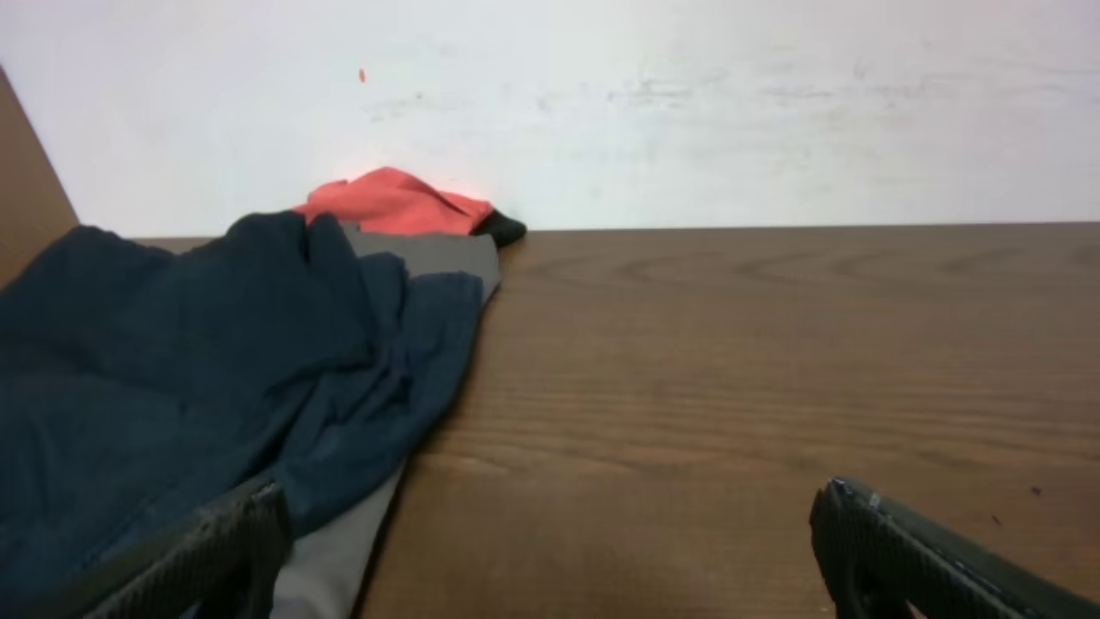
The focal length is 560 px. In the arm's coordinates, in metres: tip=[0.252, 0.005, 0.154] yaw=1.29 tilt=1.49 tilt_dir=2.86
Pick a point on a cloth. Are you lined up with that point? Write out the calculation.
Cloth: pixel (318, 582)
Where the gripper would land if lowered vertically: below the image
Error right in the image ≈ -0.102 m
Error up in the image ≈ 0.078 m
Image right, in the arm's axes = (cos(yaw), sin(yaw)) = (cos(1.29), sin(1.29)) = (0.277, 0.961)
Image up, in the arm's axes = (-sin(yaw), cos(yaw)) = (-0.961, 0.277)
Move = error right × image right + error up × image up = -0.102 × (0.277, 0.961) + 0.078 × (-0.961, 0.277) = (-0.103, -0.076) m
New position = tip + move = (0.252, 0.005) + (-0.103, -0.076) = (0.149, -0.071) m
Length of the move = √((-0.103)² + (-0.076)²) = 0.128 m
Lined up (within 0.02 m)? 0.128 ≥ 0.02, so no
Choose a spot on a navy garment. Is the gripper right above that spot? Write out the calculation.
Navy garment: pixel (234, 361)
Where the gripper would land if lowered vertically: below the image
Error right in the image ≈ -0.193 m
Error up in the image ≈ 0.203 m
Image right, in the arm's axes = (cos(yaw), sin(yaw)) = (cos(1.29), sin(1.29)) = (0.277, 0.961)
Image up, in the arm's axes = (-sin(yaw), cos(yaw)) = (-0.961, 0.277)
Move = error right × image right + error up × image up = -0.193 × (0.277, 0.961) + 0.203 × (-0.961, 0.277) = (-0.249, -0.129) m
New position = tip + move = (0.252, 0.005) + (-0.249, -0.129) = (0.003, -0.124) m
Length of the move = √((-0.249)² + (-0.129)²) = 0.280 m
Lined up (within 0.02 m)? 0.280 ≥ 0.02, so no
